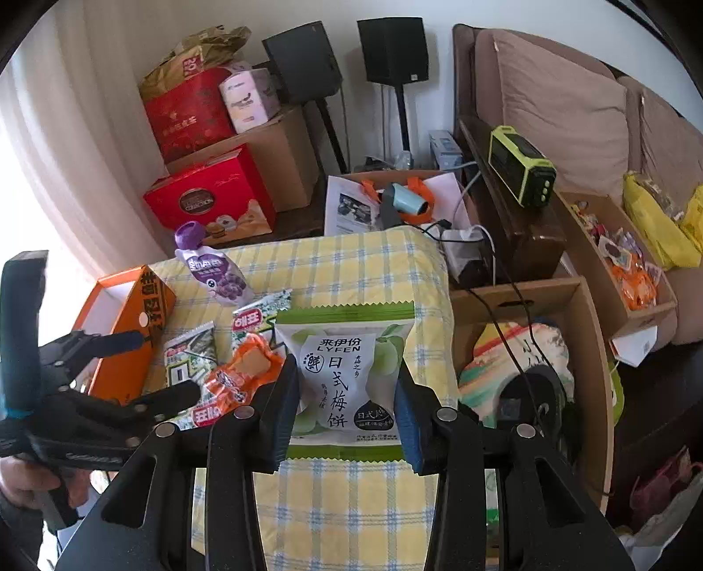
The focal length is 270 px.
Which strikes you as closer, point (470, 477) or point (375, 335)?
point (470, 477)

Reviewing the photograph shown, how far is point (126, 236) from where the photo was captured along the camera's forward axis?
0.468 meters

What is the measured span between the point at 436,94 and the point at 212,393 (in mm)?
1043

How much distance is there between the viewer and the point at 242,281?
28.2 cm

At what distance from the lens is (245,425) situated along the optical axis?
6.7cm

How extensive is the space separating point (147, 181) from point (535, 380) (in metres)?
0.985

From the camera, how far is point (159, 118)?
0.479 m

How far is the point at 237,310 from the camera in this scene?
29.7cm

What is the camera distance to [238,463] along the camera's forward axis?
0.052 m

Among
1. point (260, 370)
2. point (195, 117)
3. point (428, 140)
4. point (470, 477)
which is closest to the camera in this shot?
point (470, 477)

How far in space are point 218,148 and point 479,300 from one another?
673 millimetres

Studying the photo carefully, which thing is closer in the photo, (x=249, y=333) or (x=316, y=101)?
(x=249, y=333)

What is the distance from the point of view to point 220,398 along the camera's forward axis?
213 millimetres

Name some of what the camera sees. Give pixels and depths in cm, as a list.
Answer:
- green radio [524,166]: 31.7 cm
- orange packet [241,374]: 21.8 cm
- yellow checked tablecloth [351,263]: 31.6 cm
- cardboard box [572,307]: 32.3 cm
- green-and-white plum cake packet [347,374]: 9.9 cm

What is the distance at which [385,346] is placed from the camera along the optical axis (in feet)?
0.341

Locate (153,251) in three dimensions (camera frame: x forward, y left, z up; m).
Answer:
(0.551, 0.501, 0.088)

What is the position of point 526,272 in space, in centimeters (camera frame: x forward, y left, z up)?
(35.4, -26.9, 2.1)

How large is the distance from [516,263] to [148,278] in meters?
0.520
